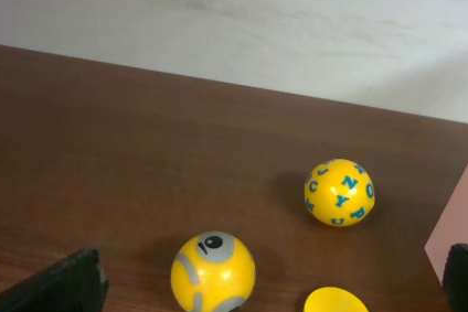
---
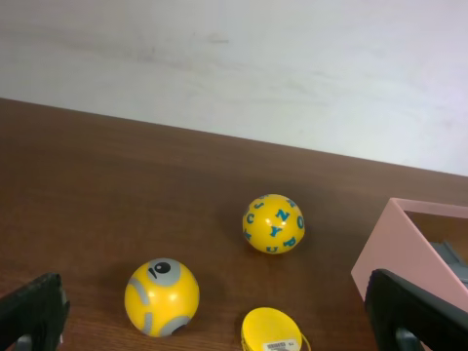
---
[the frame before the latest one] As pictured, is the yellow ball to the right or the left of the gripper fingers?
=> right
